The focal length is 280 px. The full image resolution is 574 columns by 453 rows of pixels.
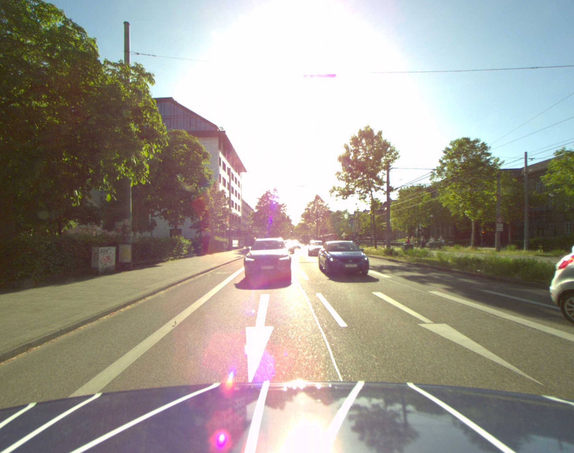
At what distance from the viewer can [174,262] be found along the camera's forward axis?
18.9 metres

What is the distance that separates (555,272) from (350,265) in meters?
7.40

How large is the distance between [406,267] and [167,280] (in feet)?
40.6

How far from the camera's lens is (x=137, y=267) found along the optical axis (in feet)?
47.2

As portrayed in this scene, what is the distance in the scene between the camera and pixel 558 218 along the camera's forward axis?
60252 mm

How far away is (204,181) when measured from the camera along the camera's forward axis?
85.6ft

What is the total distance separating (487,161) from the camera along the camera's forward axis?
104 ft

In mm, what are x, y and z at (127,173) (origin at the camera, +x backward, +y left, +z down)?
(-10878, 6431, -2101)

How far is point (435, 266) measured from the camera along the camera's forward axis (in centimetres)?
1455

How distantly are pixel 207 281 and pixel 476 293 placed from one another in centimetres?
938

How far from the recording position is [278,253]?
12.3 metres

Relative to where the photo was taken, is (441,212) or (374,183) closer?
(374,183)

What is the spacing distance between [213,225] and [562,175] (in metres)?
38.3

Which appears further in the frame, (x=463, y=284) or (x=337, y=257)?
(x=337, y=257)

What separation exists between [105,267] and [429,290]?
12.6 metres

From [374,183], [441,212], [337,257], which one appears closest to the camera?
[337,257]

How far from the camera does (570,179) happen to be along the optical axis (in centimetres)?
2929

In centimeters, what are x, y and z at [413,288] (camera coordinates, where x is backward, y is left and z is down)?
(-930, -405, 203)

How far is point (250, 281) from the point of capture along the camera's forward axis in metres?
11.2

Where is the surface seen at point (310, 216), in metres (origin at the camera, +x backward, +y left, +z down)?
(-70.10, -5.34, -2.30)

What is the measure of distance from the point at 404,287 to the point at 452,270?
452 centimetres

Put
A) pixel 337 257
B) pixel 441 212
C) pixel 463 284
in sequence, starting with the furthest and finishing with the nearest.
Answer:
pixel 441 212 > pixel 337 257 > pixel 463 284
